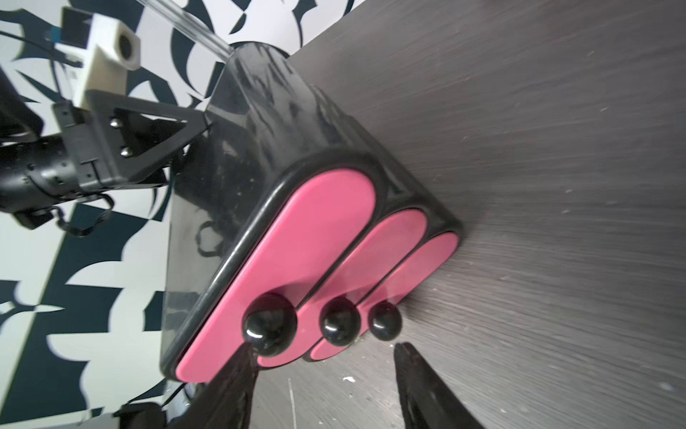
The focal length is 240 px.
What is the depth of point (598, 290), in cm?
15.1
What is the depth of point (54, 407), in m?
0.514
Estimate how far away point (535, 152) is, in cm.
19.2
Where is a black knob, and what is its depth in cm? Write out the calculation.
Location: (270, 319)
Edges: (250, 305), (289, 344)
Size in the image = √((289 - 250)² + (344 - 305)²) = 55 px
True size ≈ 2.9 cm
Depth = focal length × true size / size in the image = 240 × 2.9 / 55 = 12.7 cm
